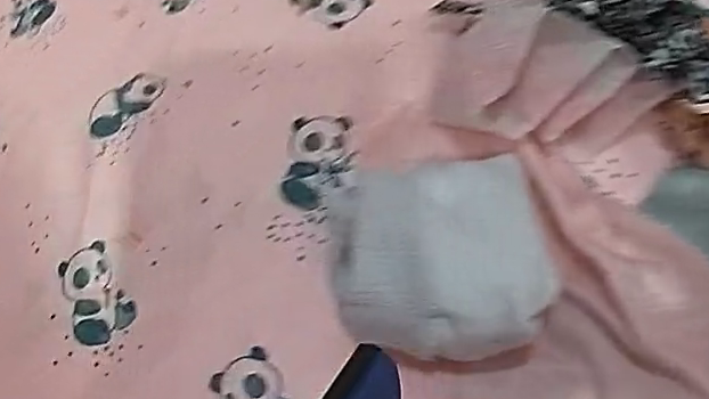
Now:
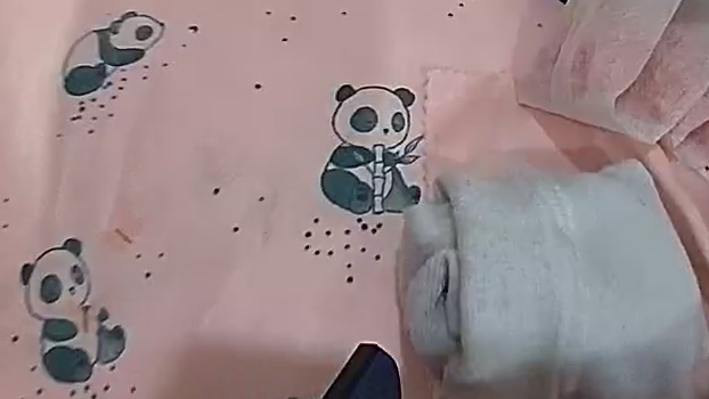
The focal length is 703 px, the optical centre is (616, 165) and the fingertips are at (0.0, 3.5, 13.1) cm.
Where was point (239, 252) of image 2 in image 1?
[221, 242]
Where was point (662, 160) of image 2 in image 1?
[534, 152]
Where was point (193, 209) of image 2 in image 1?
[187, 214]
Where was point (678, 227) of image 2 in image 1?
[538, 201]
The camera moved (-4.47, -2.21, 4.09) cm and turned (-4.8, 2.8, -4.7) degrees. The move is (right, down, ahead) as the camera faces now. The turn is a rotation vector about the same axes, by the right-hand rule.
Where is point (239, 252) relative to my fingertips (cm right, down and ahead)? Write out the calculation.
Same point in image 1: (221, 242)
Lens distortion: noticeable, but triangulation still works here
With the camera's turn undone = (221, 242) rotated by (4.8, -2.8, 4.7) degrees = (173, 149)
Parallax in y = 149 - 252 = -103 px
Pixels from centre = 149 - 165 = -16 px
Depth = (focal length × move down - pixels from centre × move ahead) / parallax = (703 × (-2.21) - (-16) × 4.09) / (-103) = (-1553.63 - (-65.44)) / (-103) = -1488.19 / (-103) = 14.4 cm
Right of the camera ≈ -8.7 cm
Down from the camera ≈ 2.0 cm
From the fingertips = (right, down, depth) - fingertips = (-8.7, 2.0, 14.4) - (0.0, 3.5, 13.1) = (-8.7, -1.5, 1.3) cm
Would the fingertips close on that exact spot? no
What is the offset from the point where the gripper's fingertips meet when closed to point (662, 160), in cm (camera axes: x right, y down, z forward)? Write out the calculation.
Same point in image 1: (534, 152)
Lens distortion: small
With the camera's turn undone = (534, 152) rotated by (4.8, -2.8, 4.7) degrees = (502, 84)
Parallax in x = 502 - 662 = -160 px
Pixels from centre = 502 - 616 = -114 px
Depth = (focal length × move right - pixels from centre × move ahead) / parallax = (703 × (-4.47) - (-114) × 4.09) / (-160) = (-3142.41 - (-466.26)) / (-160) = -2676.15 / (-160) = 16.7 cm
Right of the camera = (x - centre x) × depth / focal length = (662 - 616) × 16.7 / 703 = 1.1 cm
Down from the camera = (y - centre y) × depth / focal length = (160 - 165) × 16.7 / 703 = -0.1 cm
From the fingertips = (right, down, depth) - fingertips = (1.1, -0.1, 16.7) - (0.0, 3.5, 13.1) = (1.1, -3.6, 3.6) cm
Would the fingertips close on that exact spot? no
